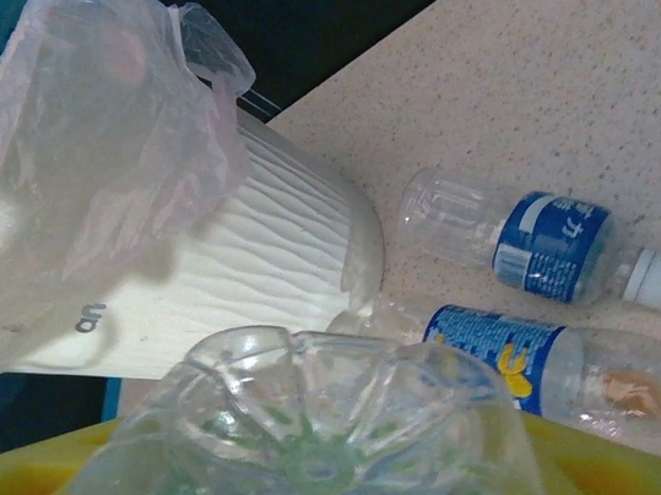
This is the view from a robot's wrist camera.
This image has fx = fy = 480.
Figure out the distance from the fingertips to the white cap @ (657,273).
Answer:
243mm
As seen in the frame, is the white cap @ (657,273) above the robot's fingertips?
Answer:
yes
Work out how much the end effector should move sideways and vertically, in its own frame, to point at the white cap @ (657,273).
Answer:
184mm right and 46mm down
